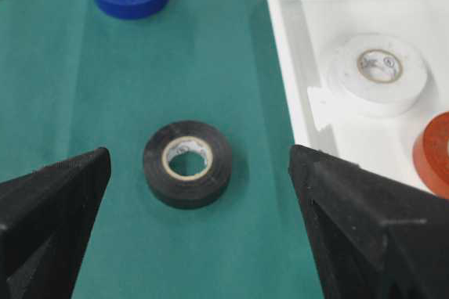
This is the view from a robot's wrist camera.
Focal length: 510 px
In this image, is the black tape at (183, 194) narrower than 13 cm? yes
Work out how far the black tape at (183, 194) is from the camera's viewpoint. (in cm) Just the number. 36.3
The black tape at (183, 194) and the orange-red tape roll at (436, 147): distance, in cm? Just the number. 19.0
